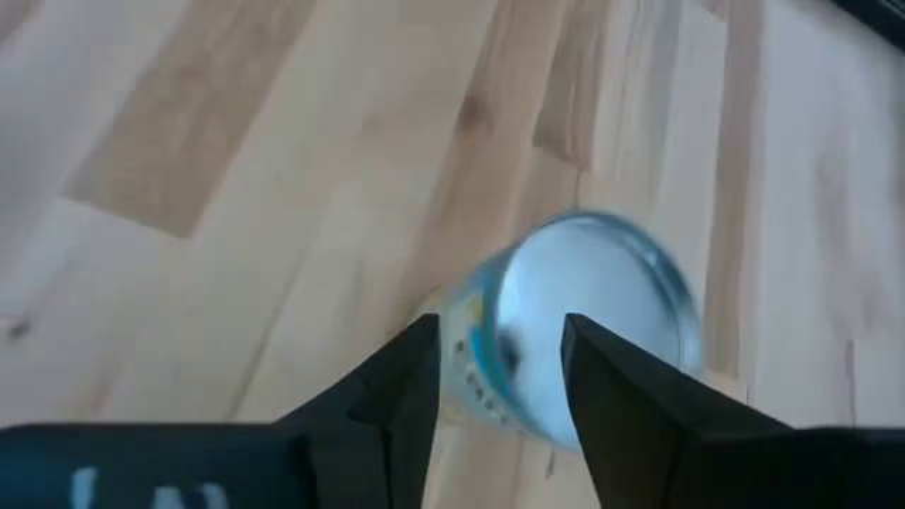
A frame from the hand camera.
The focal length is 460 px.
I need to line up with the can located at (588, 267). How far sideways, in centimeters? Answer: 2.9 centimeters right
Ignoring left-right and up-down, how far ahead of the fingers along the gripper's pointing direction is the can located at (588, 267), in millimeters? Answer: approx. 31 millimeters
